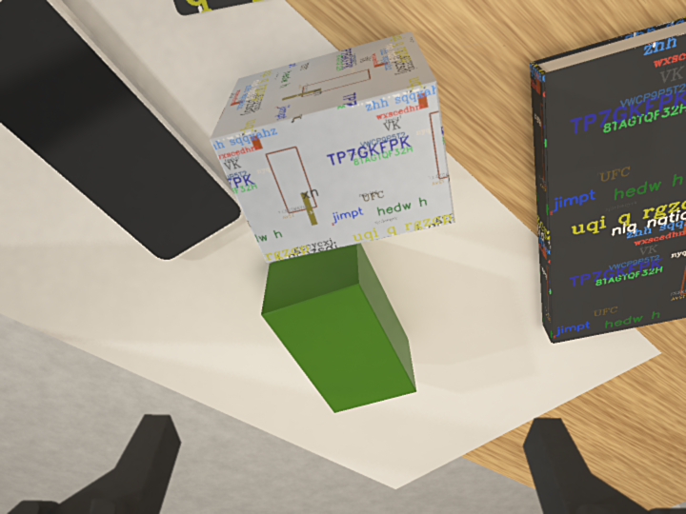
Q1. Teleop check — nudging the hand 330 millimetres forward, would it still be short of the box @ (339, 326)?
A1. no

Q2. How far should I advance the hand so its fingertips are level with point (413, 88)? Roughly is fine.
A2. 112 millimetres

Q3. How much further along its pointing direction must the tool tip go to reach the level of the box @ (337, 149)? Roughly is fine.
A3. 111 millimetres

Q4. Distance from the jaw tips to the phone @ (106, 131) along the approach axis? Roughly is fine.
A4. 173 millimetres

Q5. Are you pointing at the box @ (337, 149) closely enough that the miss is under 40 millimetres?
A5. yes

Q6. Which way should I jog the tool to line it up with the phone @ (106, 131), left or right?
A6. left

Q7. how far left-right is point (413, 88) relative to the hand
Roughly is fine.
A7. right 22 millimetres

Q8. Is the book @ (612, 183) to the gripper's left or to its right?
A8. right

